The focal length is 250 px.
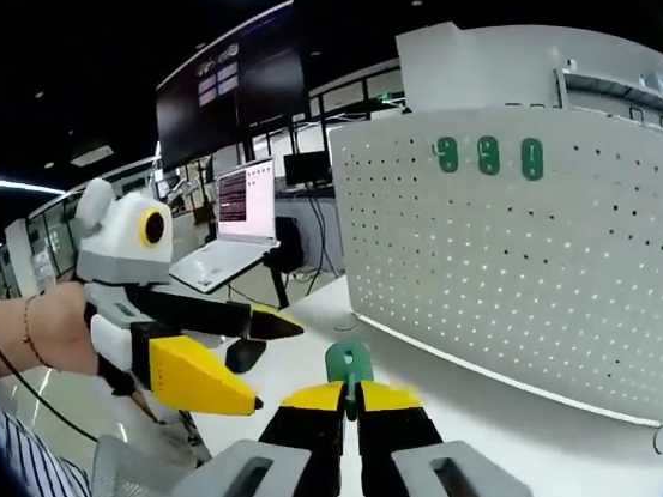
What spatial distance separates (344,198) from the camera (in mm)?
436

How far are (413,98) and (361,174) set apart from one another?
8.668 feet

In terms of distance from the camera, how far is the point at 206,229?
4.143m

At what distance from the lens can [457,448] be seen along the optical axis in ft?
0.149

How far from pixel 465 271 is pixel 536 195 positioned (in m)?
0.139

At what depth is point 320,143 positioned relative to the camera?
14.961 ft

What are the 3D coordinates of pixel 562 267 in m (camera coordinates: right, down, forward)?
(0.253, 0.017, 0.191)

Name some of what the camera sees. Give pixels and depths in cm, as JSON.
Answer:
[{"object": "green hook assembly", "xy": [348, 362], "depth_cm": 12.2}, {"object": "laptop", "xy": [242, 214], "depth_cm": 76.3}]

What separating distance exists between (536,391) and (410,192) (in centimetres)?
35.6

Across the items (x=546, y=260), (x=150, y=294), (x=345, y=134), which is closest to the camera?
(x=150, y=294)

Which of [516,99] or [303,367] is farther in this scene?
[516,99]

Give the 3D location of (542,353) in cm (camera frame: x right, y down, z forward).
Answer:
(27.7, 13.6, 22.6)

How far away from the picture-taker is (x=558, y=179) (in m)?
0.172

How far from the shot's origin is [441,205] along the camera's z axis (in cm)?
29.8

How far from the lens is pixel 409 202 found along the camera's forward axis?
13.23 inches

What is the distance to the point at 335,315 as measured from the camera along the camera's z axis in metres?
0.540

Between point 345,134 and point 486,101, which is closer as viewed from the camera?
point 345,134

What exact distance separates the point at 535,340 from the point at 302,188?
2950 mm
